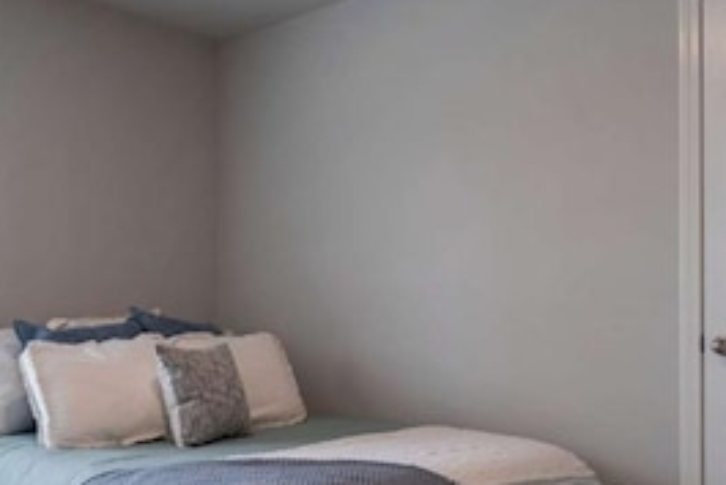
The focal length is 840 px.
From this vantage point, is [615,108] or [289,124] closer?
[615,108]

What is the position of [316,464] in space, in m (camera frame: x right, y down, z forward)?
(-0.14, 0.63, 2.31)

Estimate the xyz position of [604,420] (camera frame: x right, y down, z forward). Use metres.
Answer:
(0.84, 0.64, 3.03)

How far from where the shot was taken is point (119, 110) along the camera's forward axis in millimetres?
3912

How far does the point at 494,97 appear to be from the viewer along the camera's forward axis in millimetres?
3401

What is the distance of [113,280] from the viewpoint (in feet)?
12.5

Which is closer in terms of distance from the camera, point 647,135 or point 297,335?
point 647,135

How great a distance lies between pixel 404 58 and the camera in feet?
12.1

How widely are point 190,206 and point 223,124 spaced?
18.9 inches

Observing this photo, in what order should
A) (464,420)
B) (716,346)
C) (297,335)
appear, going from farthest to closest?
(297,335)
(464,420)
(716,346)

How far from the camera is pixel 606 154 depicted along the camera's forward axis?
3111 mm

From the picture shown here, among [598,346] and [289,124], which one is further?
[289,124]

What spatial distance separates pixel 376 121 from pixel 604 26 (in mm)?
1025

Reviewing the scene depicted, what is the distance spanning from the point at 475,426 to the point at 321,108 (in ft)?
5.32

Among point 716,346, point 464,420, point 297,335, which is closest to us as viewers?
point 716,346

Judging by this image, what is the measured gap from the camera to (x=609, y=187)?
3.09 m

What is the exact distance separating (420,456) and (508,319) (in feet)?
3.01

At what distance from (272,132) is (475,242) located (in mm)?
1288

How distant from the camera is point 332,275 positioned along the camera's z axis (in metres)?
3.86

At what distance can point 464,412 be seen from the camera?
3377mm

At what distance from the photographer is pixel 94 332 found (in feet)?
10.6

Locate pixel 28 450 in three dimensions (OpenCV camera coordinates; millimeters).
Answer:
(-1101, 685, 2595)

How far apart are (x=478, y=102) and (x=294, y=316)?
131 cm
